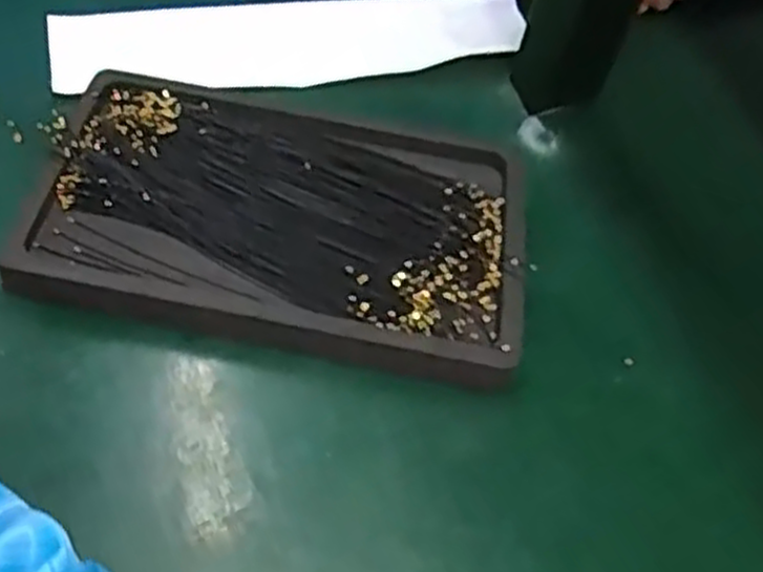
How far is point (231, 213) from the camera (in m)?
0.42
